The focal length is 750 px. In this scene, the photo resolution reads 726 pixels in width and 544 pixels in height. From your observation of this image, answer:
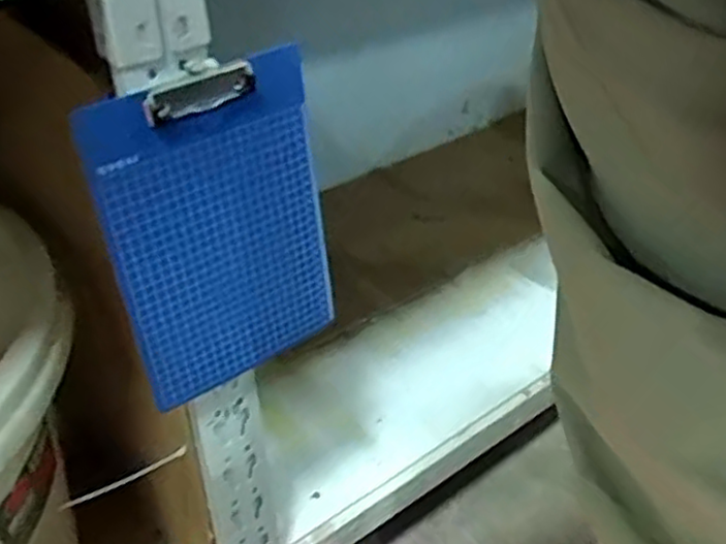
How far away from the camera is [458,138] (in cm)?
153.9

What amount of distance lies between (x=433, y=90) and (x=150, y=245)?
3.056 feet

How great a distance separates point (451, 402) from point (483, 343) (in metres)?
0.120

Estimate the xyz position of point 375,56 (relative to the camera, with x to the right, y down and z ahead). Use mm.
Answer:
(21, -359, 1243)

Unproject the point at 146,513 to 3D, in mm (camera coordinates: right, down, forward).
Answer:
(-320, 357, 1106)

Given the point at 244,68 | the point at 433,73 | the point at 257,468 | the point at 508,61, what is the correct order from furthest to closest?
the point at 508,61 → the point at 433,73 → the point at 257,468 → the point at 244,68

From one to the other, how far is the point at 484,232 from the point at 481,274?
0.209 m

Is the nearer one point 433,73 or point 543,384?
point 543,384

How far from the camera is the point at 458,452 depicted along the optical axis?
1.089m

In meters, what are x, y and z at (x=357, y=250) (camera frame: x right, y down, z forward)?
(-0.009, -0.039, 1.361)

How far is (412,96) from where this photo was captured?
1381 mm

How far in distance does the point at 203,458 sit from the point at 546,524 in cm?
59.1

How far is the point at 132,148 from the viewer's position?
21.56 inches

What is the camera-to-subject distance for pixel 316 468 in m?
1.035

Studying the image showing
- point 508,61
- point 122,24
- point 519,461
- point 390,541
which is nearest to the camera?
point 122,24

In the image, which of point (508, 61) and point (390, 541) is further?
point (508, 61)

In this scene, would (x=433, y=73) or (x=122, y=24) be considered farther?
(x=433, y=73)

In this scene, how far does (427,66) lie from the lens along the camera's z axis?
1.380 meters

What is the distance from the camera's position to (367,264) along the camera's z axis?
1372 mm

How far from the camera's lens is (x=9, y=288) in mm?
974

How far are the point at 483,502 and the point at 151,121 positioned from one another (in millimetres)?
861

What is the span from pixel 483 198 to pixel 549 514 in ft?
2.085

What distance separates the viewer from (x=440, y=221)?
4.794 feet
